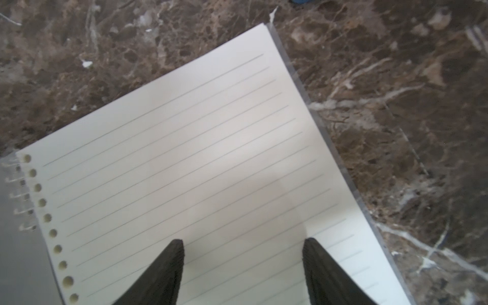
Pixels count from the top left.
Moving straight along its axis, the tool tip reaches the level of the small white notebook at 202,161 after 0.034 m.
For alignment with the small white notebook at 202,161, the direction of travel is left.
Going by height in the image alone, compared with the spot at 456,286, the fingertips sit higher.
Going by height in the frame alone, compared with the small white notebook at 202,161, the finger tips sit lower.
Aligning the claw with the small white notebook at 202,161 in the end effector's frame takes 0.026 m to the left and 0.033 m up.
